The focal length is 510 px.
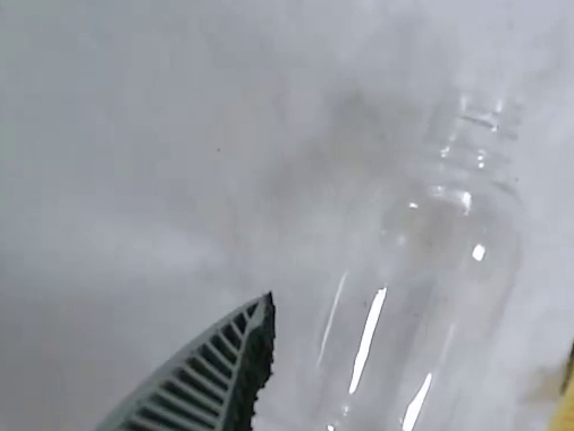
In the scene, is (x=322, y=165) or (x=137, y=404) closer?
(x=137, y=404)

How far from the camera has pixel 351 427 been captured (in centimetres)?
14.9

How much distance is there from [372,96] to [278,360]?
0.254 ft

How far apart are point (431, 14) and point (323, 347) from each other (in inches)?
3.63

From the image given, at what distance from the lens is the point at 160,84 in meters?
0.133

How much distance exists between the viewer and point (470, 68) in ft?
0.416

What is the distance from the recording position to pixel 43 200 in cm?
14.2

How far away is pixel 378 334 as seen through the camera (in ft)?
0.468

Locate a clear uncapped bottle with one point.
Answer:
[452,222]

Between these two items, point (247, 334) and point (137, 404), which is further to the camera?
point (247, 334)

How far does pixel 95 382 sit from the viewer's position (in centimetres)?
15.2

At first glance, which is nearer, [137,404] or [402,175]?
[137,404]

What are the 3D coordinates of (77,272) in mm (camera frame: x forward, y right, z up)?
(145, -58, -16)

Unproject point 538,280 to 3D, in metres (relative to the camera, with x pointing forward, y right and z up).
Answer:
(0.136, 0.069, -0.018)

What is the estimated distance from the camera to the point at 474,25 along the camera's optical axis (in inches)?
4.91

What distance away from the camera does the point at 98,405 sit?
153mm

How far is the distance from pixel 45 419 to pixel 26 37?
0.107 metres

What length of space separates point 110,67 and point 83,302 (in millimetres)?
64
